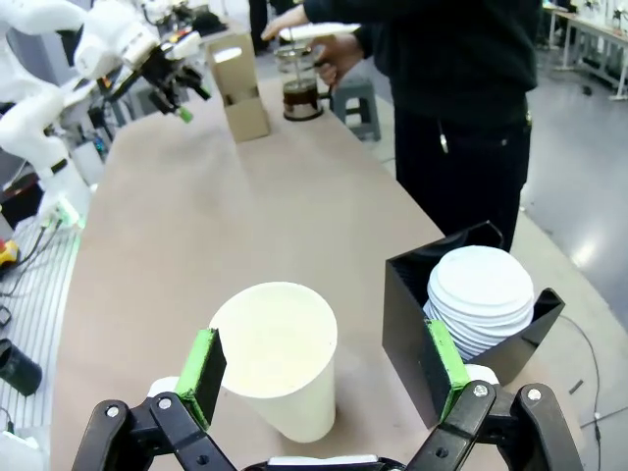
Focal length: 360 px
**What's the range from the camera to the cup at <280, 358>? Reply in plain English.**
Roughly 27.7 centimeters from the viewpoint.

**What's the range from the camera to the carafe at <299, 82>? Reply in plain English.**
Roughly 75.8 centimeters from the viewpoint.

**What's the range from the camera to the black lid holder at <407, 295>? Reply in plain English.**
Roughly 25.9 centimeters from the viewpoint.

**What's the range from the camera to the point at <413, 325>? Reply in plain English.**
Roughly 26.6 centimeters from the viewpoint.

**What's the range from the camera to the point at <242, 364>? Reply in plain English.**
Roughly 25.5 centimeters from the viewpoint.

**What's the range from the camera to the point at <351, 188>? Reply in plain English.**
Roughly 59.6 centimeters from the viewpoint.

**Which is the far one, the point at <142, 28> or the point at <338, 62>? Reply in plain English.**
The point at <338, 62> is further.

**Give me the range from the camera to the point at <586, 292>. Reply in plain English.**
It's 129.6 centimeters away.

